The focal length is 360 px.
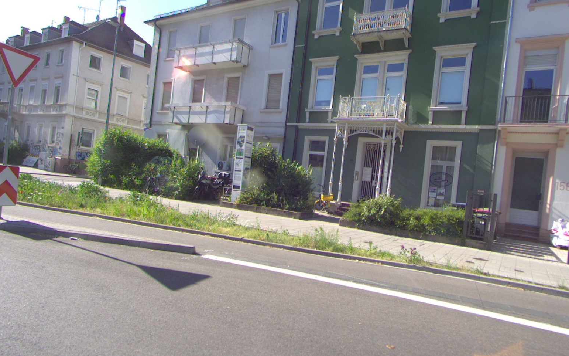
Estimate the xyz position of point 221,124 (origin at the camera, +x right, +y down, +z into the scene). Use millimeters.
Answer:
(-3611, -2957, 21094)

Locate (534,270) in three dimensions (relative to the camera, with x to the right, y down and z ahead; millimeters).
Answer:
(5680, 2006, 8061)

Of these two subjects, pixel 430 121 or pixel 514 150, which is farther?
pixel 430 121

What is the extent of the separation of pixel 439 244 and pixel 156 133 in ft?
69.5

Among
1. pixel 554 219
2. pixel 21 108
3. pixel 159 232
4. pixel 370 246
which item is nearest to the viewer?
pixel 159 232

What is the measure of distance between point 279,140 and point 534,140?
38.5 ft

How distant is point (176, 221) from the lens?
9.29 m

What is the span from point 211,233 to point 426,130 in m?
11.1

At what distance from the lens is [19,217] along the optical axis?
335 inches

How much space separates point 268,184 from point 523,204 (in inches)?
409

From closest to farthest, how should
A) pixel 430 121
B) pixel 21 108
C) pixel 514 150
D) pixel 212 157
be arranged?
pixel 514 150 → pixel 430 121 → pixel 212 157 → pixel 21 108

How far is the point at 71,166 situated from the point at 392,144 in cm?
2968

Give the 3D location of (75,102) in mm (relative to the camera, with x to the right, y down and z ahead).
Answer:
(-18956, -6568, 33905)

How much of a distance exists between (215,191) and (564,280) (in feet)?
47.0

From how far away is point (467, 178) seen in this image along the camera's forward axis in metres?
14.7

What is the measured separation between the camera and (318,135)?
1873 cm

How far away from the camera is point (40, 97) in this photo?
36.3m

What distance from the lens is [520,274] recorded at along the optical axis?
7437 millimetres

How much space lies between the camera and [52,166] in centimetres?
3347

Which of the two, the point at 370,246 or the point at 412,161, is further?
the point at 412,161

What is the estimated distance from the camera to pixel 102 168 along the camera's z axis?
66.5 feet

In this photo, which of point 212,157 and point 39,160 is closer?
point 212,157

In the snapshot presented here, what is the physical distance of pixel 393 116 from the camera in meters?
15.4
